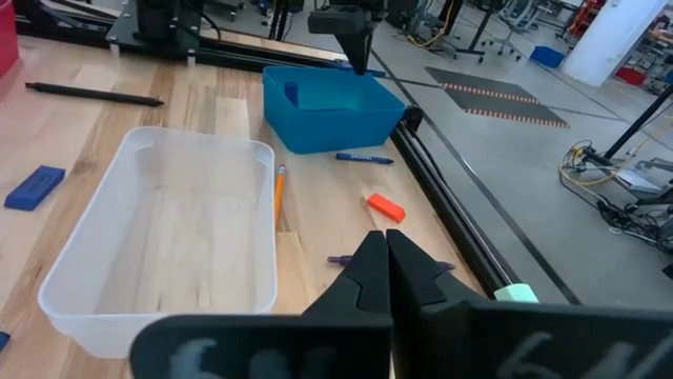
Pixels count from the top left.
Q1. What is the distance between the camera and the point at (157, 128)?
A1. Roughly 30.5 centimetres

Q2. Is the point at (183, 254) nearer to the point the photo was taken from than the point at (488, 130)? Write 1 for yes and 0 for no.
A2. 1

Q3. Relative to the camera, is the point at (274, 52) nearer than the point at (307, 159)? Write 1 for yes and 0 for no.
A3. 0

